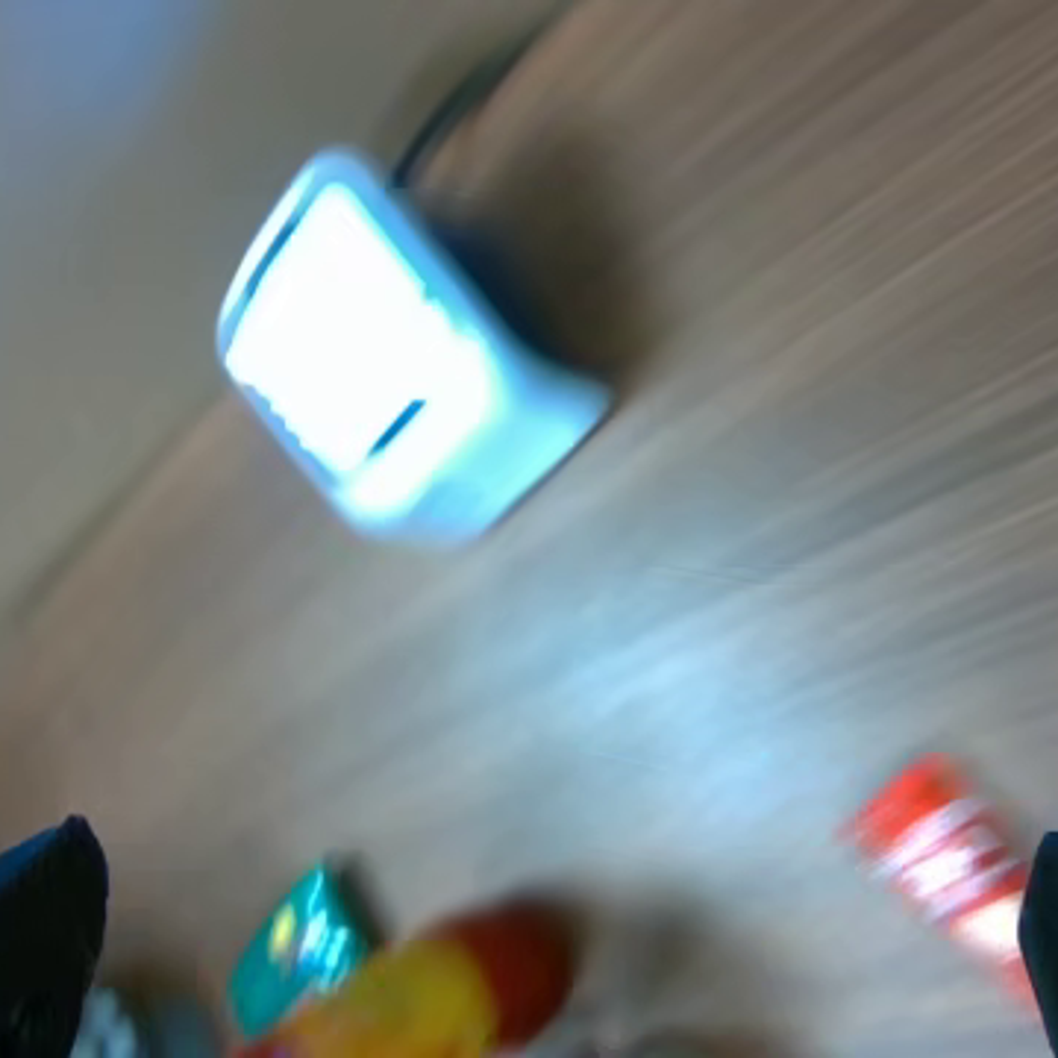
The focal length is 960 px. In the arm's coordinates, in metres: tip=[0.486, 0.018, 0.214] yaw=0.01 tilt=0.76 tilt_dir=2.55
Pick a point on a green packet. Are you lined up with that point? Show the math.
Green packet: at (310, 944)
Where the gripper would land if lowered vertically: (1051, 632)
Offset right in the image ≈ -0.326 m
Offset up in the image ≈ -0.184 m
Image right, in the arm's axes = (cos(yaw), sin(yaw)) = (cos(0.01), sin(0.01)) = (1.000, 0.010)
Image up, in the arm's axes = (-sin(yaw), cos(yaw)) = (-0.010, 1.000)
Move = offset right × image right + offset up × image up = -0.326 × (1.000, 0.010) + (-0.184) × (-0.010, 1.000) = (-0.324, -0.187) m
Target = tip + move = (0.486, 0.018) + (-0.324, -0.187) = (0.162, -0.169) m
Length of the move = √((-0.324)² + (-0.187)²) = 0.374 m
Lined up (within 0.02 m)? 0.374 ≥ 0.02, so no
